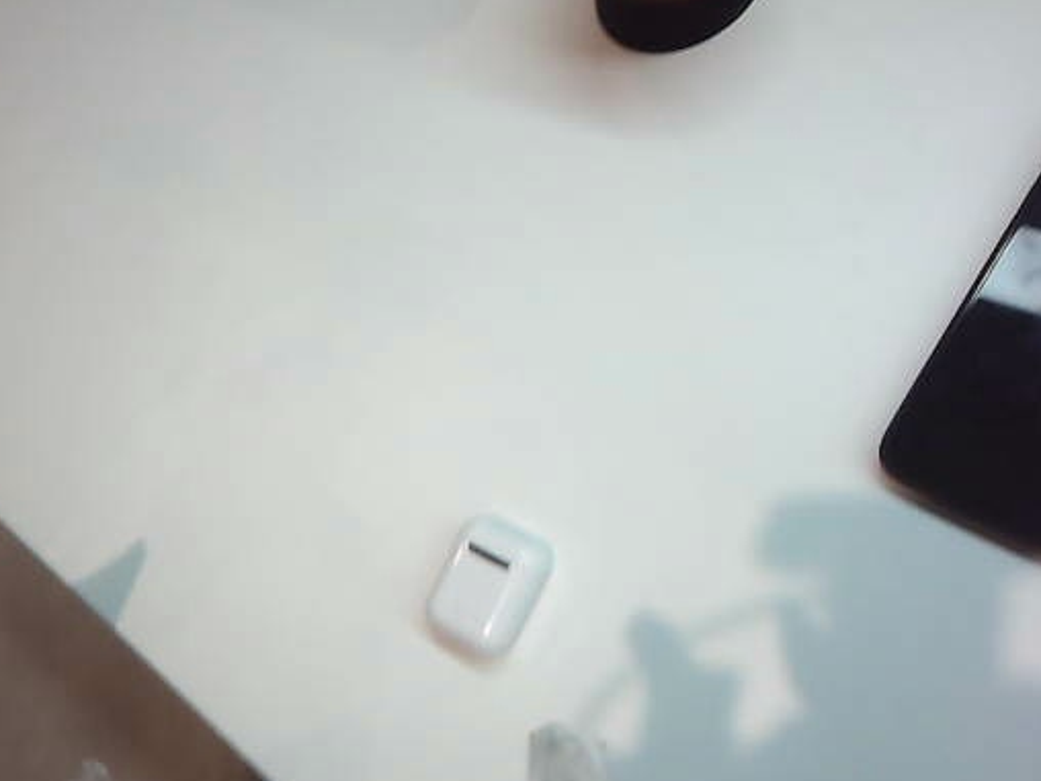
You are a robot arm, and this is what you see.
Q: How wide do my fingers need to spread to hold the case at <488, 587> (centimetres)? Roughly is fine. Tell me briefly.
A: To grasp the case at <488, 587>, the gripper must open about 4 centimetres.
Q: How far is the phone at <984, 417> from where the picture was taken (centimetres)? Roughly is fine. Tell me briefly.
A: In this image, the depth of the phone at <984, 417> is roughly 34 centimetres.
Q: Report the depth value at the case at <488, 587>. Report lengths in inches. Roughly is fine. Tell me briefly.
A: The distance between the lens and the case at <488, 587> is 16 inches.
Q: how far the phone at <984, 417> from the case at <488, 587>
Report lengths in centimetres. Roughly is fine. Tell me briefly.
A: The distance from the phone at <984, 417> to the case at <488, 587> is 20 centimetres.
